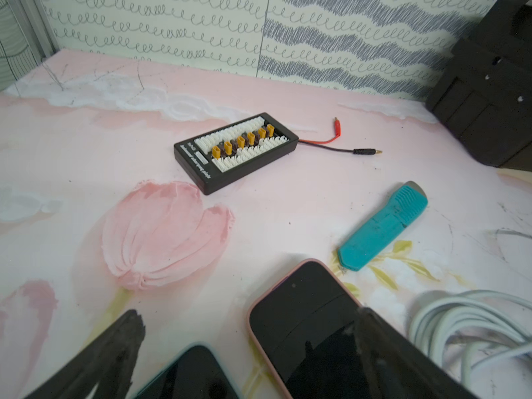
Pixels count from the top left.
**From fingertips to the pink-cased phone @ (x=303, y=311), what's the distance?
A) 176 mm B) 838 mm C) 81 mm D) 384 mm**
C

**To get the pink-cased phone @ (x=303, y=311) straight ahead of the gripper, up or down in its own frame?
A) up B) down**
B

